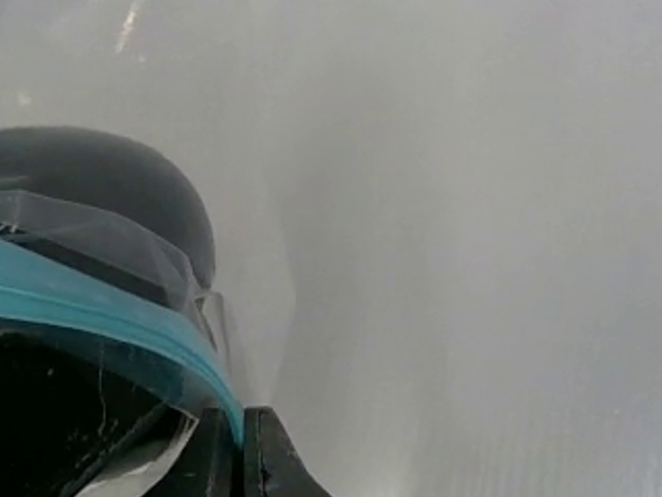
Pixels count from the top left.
How far does the camera sit from the spot at pixel (40, 9)? Answer in a sentence. As far as I can tell, the spot at pixel (40, 9) is 351 mm from the camera.
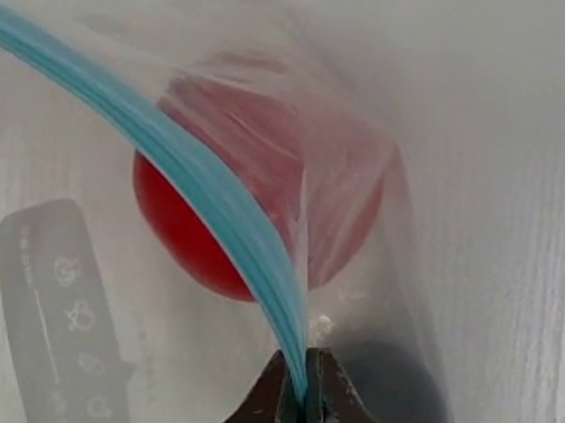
How far does the camera sit from the spot at pixel (550, 383)? Answer in a sentence. As far as I can tell, the spot at pixel (550, 383) is 269 mm from the camera.
